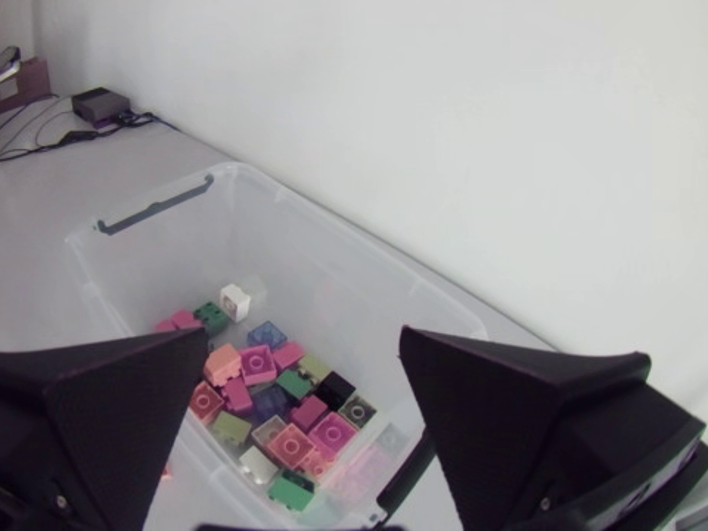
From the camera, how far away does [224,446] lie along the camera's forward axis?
0.275 m

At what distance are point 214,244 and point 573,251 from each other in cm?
46.3

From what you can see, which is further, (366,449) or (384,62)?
(384,62)

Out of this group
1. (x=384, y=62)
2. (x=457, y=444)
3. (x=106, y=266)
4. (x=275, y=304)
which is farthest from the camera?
(x=384, y=62)

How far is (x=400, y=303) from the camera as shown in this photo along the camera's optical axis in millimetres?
260

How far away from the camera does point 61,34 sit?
803 mm

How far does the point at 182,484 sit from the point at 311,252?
254 mm

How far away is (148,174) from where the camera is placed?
54.3 cm

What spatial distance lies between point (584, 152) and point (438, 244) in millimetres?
266

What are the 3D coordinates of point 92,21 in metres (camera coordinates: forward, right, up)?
(0.650, -0.871, 0.849)

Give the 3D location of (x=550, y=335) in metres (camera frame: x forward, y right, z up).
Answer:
(0.482, 0.330, -0.118)

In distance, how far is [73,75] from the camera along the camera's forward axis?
893 mm

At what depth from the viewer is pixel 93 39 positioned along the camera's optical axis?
69.2 cm

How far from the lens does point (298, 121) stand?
0.524m

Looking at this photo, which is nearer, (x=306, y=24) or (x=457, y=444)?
(x=457, y=444)

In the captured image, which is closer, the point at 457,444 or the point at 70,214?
the point at 457,444

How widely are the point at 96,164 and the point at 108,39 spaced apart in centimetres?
56.1

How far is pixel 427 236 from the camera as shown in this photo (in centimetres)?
52.2

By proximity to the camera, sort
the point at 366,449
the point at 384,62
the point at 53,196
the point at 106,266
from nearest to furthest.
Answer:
the point at 106,266 → the point at 366,449 → the point at 384,62 → the point at 53,196

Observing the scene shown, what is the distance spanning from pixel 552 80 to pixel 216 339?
50.3 centimetres

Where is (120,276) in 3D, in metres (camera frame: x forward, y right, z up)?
(0.251, -0.210, -0.013)

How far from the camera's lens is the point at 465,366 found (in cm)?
7.1

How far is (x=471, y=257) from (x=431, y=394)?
0.444m
